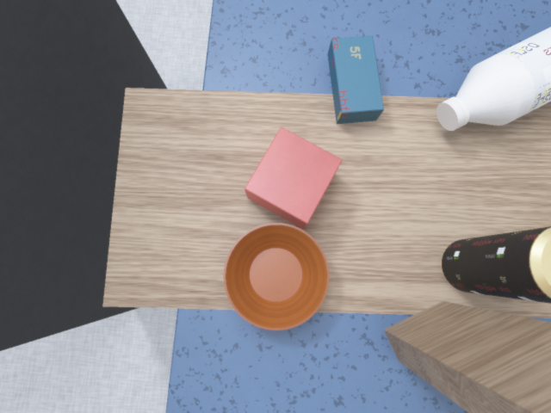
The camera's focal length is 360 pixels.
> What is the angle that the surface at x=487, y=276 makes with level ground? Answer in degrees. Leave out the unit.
90
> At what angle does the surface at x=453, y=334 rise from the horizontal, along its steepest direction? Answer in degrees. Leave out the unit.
90
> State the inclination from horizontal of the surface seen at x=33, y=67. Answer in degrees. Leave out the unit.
90
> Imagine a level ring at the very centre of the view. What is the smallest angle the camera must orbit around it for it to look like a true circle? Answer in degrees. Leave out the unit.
10
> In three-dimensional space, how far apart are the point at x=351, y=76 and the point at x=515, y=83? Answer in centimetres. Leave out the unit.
15
